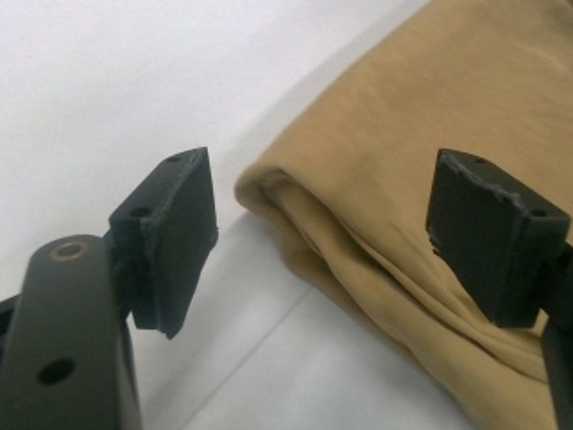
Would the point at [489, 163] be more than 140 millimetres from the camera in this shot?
no
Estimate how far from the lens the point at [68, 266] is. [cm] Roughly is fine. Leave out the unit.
7
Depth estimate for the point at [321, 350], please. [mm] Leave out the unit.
135
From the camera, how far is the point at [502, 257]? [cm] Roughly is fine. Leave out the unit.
8
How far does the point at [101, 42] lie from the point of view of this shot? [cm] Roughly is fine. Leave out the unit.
17
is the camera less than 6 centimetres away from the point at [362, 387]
no
